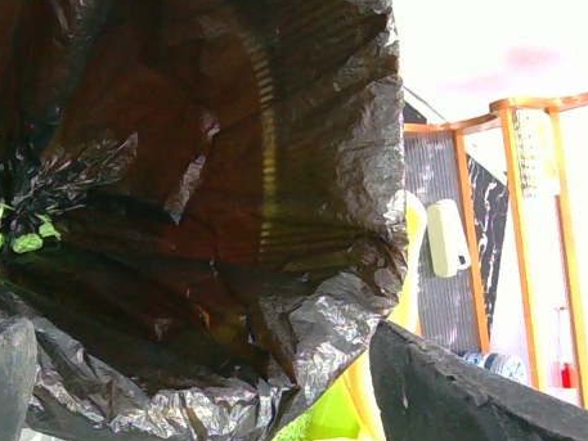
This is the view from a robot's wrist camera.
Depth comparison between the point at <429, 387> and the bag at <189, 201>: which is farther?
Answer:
The bag at <189, 201>.
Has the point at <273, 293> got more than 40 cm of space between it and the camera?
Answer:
no
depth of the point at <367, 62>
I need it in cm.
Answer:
It's 32 cm away.
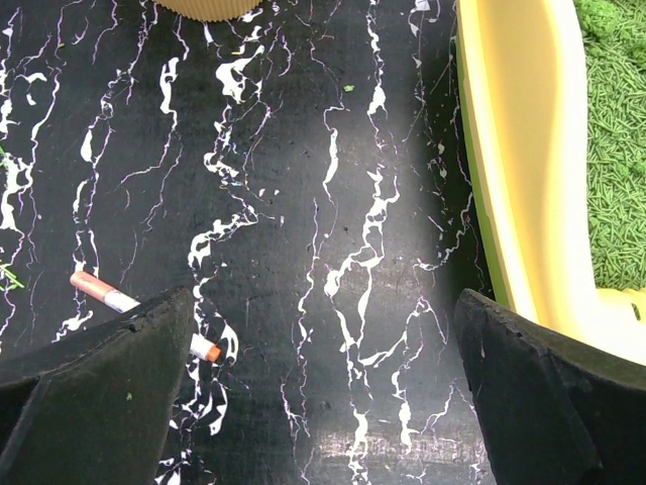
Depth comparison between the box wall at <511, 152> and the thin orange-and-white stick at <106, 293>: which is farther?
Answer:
The thin orange-and-white stick.
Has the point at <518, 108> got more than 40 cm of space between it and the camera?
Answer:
no
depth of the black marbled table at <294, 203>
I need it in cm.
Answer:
It's 35 cm away.
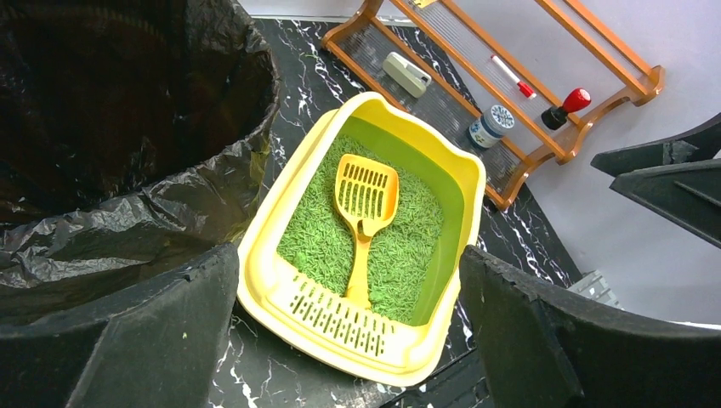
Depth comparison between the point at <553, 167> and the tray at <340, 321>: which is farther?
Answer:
The point at <553, 167>.
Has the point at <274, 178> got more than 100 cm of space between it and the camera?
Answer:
no
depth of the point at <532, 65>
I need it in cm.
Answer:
It's 78 cm away.
